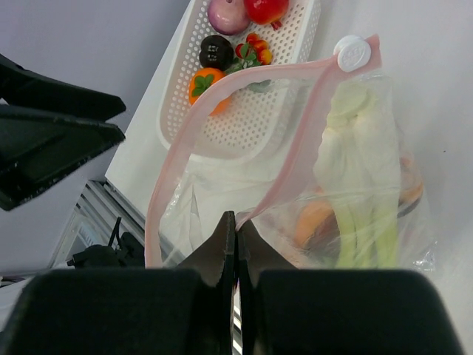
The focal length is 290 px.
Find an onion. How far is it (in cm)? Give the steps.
Pixel: (229, 18)
Endpoints: (208, 17), (248, 17)
Apparent span = 248 − 208 = 40 px
Physical span ≈ 7.2 cm
Depth = focal length × physical span / apparent span = 290 × 7.2 / 40 = 52.2 cm
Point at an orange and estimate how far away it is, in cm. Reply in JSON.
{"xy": [205, 77], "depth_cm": 50.8}
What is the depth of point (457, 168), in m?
0.35
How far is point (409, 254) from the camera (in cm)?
34.2
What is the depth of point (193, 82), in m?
0.52
